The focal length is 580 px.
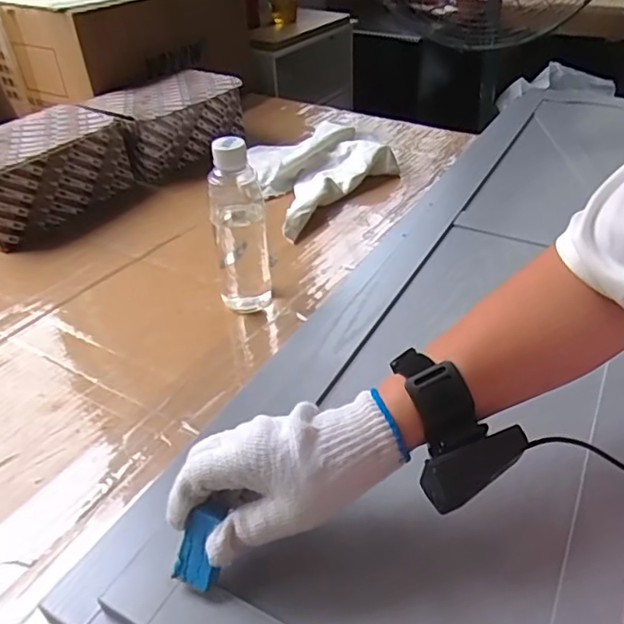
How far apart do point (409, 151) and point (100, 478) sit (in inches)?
30.34

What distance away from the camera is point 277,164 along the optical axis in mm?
919

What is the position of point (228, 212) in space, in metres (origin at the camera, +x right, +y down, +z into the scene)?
(-0.091, -0.111, 0.640)

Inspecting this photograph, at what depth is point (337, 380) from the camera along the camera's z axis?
536 mm

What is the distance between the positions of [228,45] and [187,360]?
0.927 m

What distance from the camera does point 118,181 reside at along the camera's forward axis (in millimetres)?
929

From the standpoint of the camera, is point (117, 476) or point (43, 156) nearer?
point (117, 476)

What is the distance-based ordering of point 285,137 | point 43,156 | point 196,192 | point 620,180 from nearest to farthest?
point 620,180
point 43,156
point 196,192
point 285,137

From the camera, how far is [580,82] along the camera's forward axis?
202.2 cm

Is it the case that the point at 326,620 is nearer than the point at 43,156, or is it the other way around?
the point at 326,620

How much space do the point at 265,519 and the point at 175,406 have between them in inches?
9.06

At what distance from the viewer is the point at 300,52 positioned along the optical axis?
4.770 feet

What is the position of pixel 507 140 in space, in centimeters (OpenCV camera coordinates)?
(34.1, -29.9, 97.4)

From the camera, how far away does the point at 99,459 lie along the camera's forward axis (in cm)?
50.6

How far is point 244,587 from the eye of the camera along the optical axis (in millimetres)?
385

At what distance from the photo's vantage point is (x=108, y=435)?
0.533 m

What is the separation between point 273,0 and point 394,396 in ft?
4.615

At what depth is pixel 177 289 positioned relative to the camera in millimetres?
708

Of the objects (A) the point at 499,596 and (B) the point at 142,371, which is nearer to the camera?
(A) the point at 499,596

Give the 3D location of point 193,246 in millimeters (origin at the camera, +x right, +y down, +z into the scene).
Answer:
(-159, -90, 785)

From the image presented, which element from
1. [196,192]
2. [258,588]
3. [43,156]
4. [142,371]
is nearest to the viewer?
[258,588]

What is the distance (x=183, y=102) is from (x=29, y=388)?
56.2 cm

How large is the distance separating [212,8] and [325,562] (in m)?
1.111
